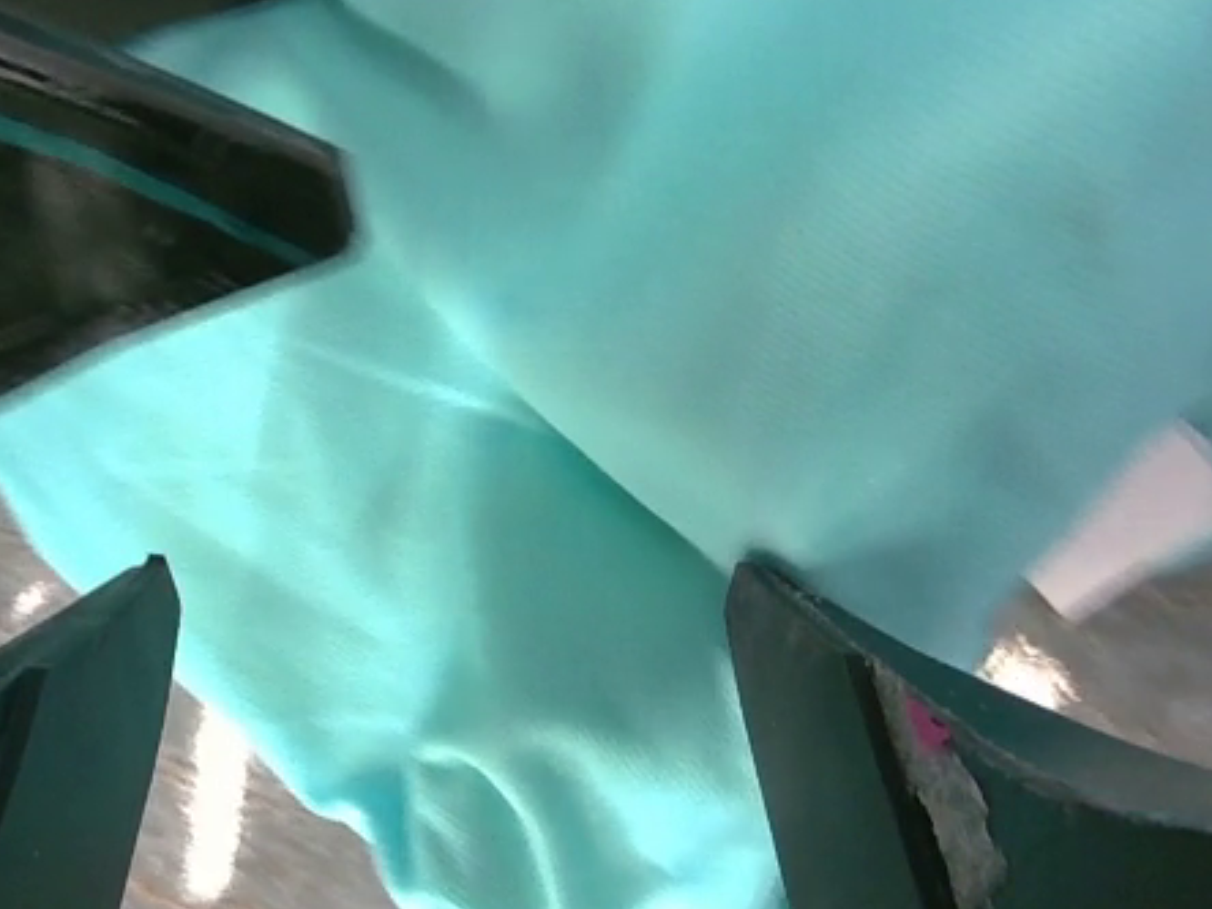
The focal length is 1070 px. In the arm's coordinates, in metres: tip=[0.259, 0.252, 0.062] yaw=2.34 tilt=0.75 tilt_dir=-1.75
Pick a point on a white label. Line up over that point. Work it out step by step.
White label: at (1169, 500)
Going straight down, the gripper lands at: (505, 550)
Offset right in the image: about 0.086 m
Offset up in the image: about 0.014 m
Image right, in the arm's axes = (cos(yaw), sin(yaw)) = (cos(2.34), sin(2.34)) = (-0.696, 0.718)
Image up, in the arm's axes = (-sin(yaw), cos(yaw)) = (-0.718, -0.696)
Move = offset right * image right + offset up * image up = 0.086 * (-0.696, 0.718) + 0.014 * (-0.718, -0.696) = (-0.070, 0.052) m
New position = tip + move = (0.259, 0.252) + (-0.070, 0.052) = (0.189, 0.304) m
Length of the move = sqrt((-0.070)^2 + 0.052^2) = 0.087 m
Lined up before moving (within 0.02 m)? 0.087 >= 0.02, so no
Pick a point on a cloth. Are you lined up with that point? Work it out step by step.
Cloth: at (842, 154)
Going straight down, the gripper lands at: (505, 550)
Offset right in the image: about 0.046 m
Offset up in the image: about 0.059 m
Image right, in the arm's axes = (cos(yaw), sin(yaw)) = (cos(2.34), sin(2.34)) = (-0.696, 0.718)
Image up, in the arm's axes = (-sin(yaw), cos(yaw)) = (-0.718, -0.696)
Move = offset right * image right + offset up * image up = 0.046 * (-0.696, 0.718) + 0.059 * (-0.718, -0.696) = (-0.074, -0.008) m
New position = tip + move = (0.259, 0.252) + (-0.074, -0.008) = (0.185, 0.244) m
Length of the move = sqrt((-0.074)^2 + (-0.008)^2) = 0.074 m
Lined up (within 0.02 m)? 0.074 >= 0.02, so no
